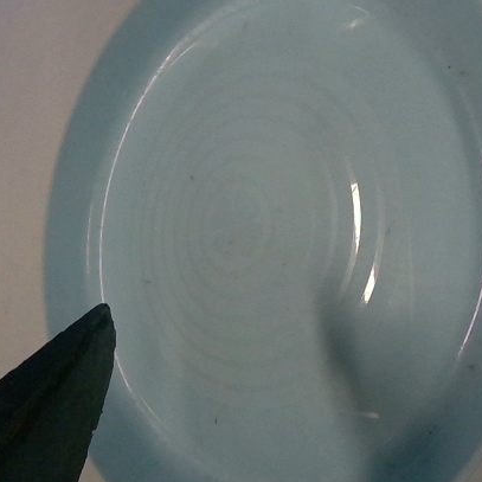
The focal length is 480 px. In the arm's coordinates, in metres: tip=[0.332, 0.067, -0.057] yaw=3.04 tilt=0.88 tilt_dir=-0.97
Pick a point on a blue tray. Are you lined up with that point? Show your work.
Blue tray: pixel (297, 198)
Where the gripper would land if lowered vertically: (355, 318)
Gap right in the image ≈ -0.018 m
Gap up in the image ≈ 0.031 m
Image right, in the arm's axes = (cos(yaw), sin(yaw)) = (cos(3.04), sin(3.04)) = (-0.995, 0.101)
Image up, in the arm's axes = (-sin(yaw), cos(yaw)) = (-0.101, -0.995)
Move = gap right · image right + gap up · image up = -0.018 · (-0.995, 0.101) + 0.031 · (-0.101, -0.995) = (0.015, -0.033) m
Goal = tip + move = (0.332, 0.067) + (0.015, -0.033) = (0.347, 0.034) m
Distance to move = √(0.015² + (-0.033)²) = 0.036 m
Lined up (within 0.02 m)? 0.036 ≥ 0.02, so no
